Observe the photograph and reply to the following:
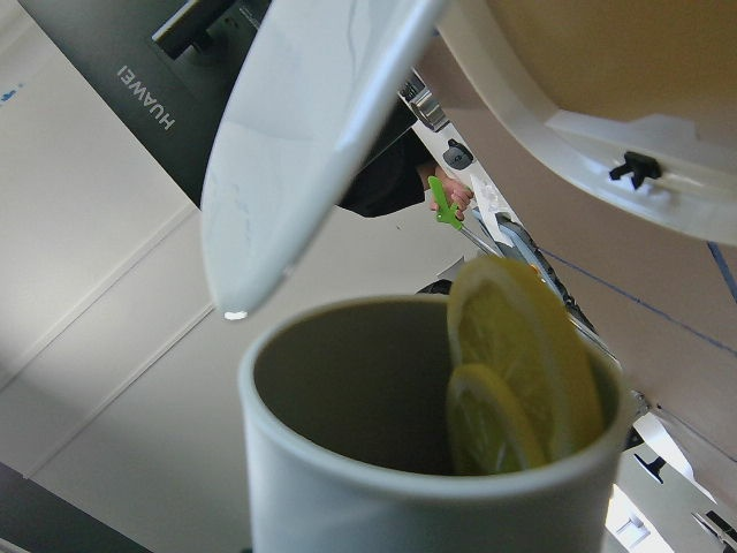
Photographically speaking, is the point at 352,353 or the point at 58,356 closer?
the point at 352,353

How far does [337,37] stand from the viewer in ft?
0.304

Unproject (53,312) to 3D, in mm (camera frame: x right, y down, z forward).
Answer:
(-1512, 182, 2540)

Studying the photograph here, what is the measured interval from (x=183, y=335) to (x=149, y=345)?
0.568 ft

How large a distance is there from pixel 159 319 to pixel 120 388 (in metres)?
0.427

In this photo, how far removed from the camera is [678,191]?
5.91 inches

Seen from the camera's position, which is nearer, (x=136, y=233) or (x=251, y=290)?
(x=251, y=290)

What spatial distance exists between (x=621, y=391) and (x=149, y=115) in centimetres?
78.2

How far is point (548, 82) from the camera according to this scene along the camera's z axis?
0.636 ft

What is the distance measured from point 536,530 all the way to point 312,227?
0.211 ft

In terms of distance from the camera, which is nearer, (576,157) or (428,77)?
(576,157)

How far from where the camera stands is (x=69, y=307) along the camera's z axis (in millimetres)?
2550

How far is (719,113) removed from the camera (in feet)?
0.481

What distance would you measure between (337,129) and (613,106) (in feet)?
0.449

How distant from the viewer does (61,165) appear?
2.364 meters

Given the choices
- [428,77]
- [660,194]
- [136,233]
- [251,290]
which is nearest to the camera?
[251,290]

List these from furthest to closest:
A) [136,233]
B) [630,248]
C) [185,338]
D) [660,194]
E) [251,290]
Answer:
[185,338]
[136,233]
[630,248]
[660,194]
[251,290]

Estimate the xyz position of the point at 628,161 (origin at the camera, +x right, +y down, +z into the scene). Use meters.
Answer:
(0.078, -0.034, 0.161)

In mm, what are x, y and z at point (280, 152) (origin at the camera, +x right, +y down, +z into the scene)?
(-17, -23, 99)

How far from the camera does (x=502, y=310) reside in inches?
4.75

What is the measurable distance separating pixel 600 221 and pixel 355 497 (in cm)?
56.4

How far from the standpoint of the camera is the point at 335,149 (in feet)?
0.245

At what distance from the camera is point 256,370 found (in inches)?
4.83
